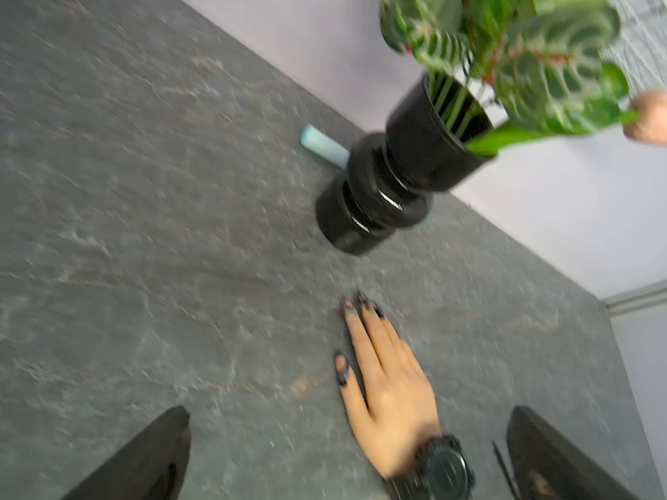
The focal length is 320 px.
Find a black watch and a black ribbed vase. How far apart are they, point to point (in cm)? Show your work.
Black watch: at (434, 488), depth ≈ 25.1 cm
Black ribbed vase: at (409, 162), depth ≈ 27.4 cm
Gap in the image plane ≈ 24.2 cm
Depth gap = 27.4 − 25.1 = 2.3 cm
Straight-line distance = √(gap in the image plane² + depth gap²) = √(24.2² + 2.3²) = 24.3 cm
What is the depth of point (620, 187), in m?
0.54
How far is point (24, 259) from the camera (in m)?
0.22
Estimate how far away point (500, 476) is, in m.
0.37
